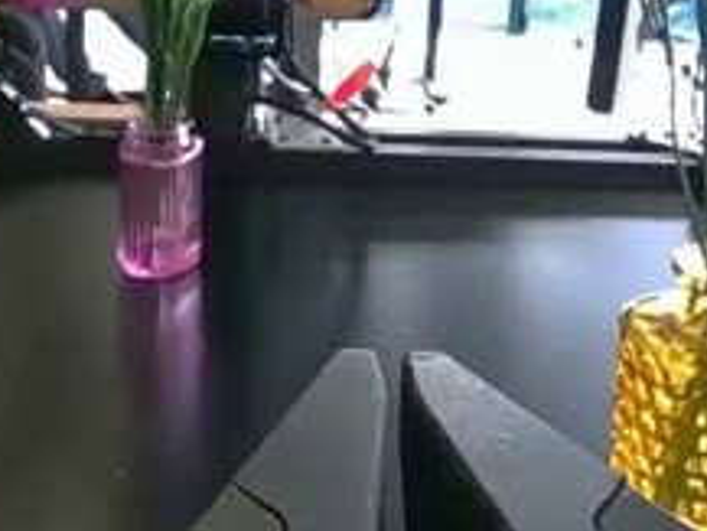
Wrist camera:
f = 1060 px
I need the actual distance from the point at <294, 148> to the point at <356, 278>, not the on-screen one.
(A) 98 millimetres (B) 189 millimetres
B
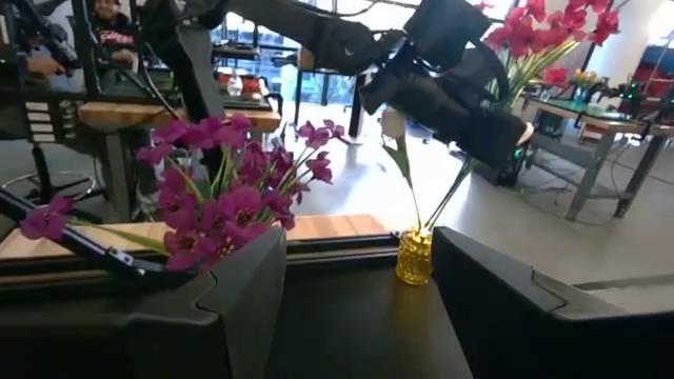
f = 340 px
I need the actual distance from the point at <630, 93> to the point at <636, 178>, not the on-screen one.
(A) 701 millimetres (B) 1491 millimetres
A
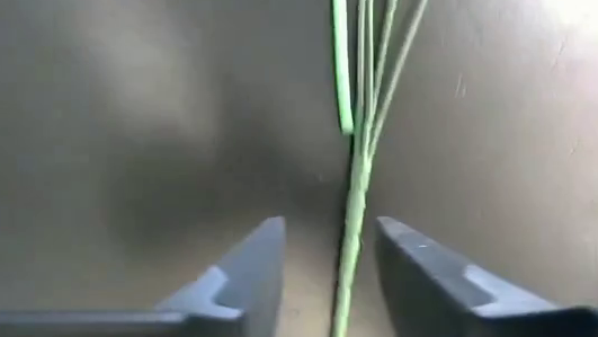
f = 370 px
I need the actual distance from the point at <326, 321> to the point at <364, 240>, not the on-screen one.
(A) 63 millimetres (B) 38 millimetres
B
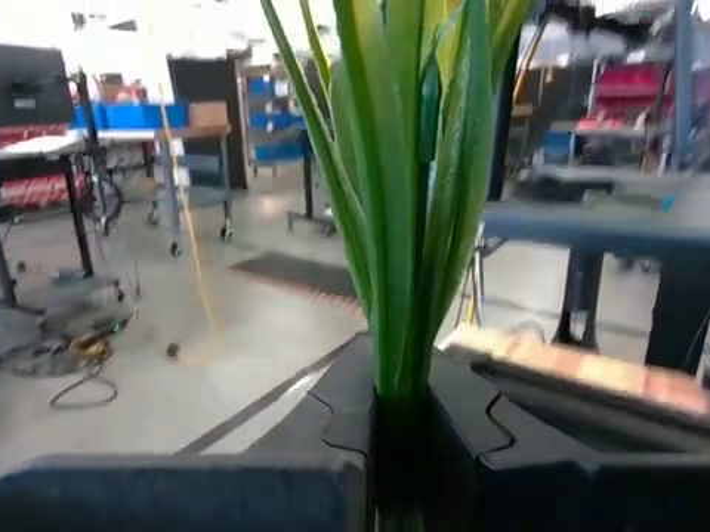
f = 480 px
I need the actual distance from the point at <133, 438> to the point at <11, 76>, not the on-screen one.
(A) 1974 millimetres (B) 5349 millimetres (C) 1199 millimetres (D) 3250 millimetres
A
